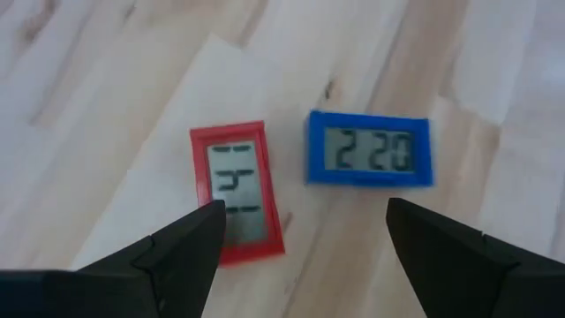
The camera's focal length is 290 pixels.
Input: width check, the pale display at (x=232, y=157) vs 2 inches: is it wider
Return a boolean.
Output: false
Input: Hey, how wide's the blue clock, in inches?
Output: Around 1.4 inches, I'd say.
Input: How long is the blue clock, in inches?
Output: It comes to about 2.5 inches.
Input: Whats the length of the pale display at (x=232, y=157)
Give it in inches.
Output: It's about 1.8 inches long.
